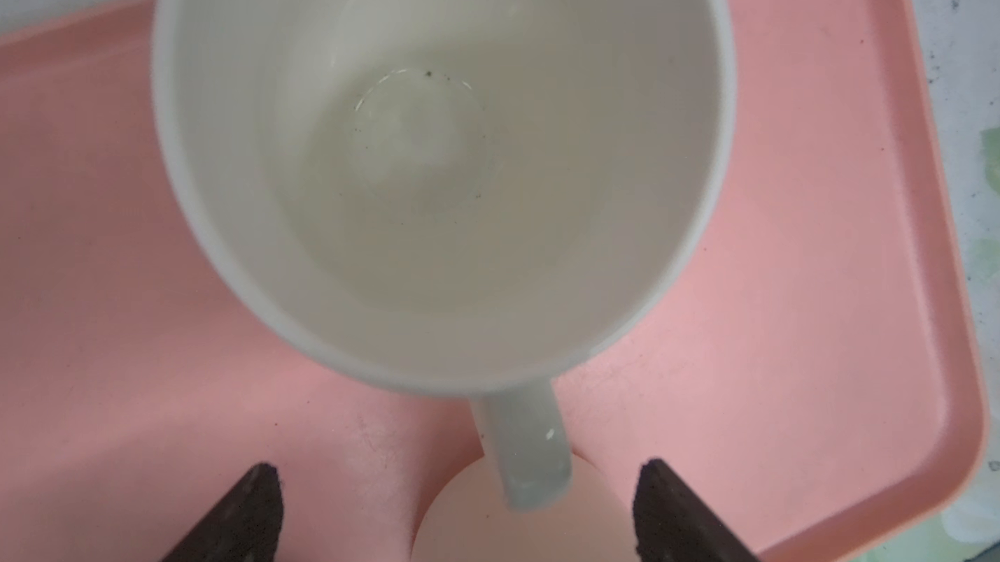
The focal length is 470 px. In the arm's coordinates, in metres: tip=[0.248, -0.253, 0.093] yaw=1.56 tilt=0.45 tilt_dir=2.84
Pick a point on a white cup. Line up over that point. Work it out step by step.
White cup: pixel (445, 111)
Spot straight below the gripper: (426, 365)
Gap right in the image ≈ 0.007 m
Gap up in the image ≈ 0.085 m
Image right, in the arm's axes = (cos(yaw), sin(yaw)) = (cos(1.56), sin(1.56)) = (0.011, 1.000)
Image up, in the arm's axes = (-sin(yaw), cos(yaw)) = (-1.000, 0.011)
Move = gap right · image right + gap up · image up = 0.007 · (0.011, 1.000) + 0.085 · (-1.000, 0.011) = (-0.085, 0.008) m
Target = tip + move = (0.248, -0.253) + (-0.085, 0.008) = (0.163, -0.245) m
Distance to move = √((-0.085)² + 0.008²) = 0.085 m
Lined up already (within 0.02 m)? 0.085 ≥ 0.02, so no
